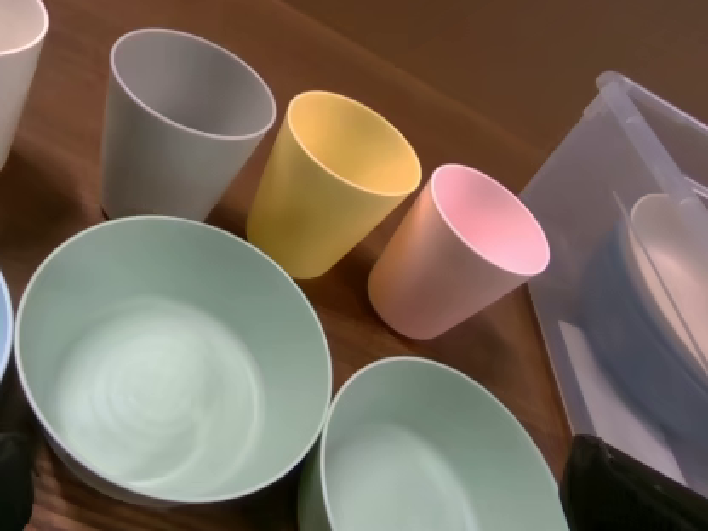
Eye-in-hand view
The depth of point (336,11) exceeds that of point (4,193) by twelve inches.
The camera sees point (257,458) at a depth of nine inches.
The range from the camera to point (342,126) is twelve inches.
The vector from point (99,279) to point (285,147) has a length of four inches.
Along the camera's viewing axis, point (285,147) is ten inches out.
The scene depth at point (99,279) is nine inches.
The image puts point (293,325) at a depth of ten inches.
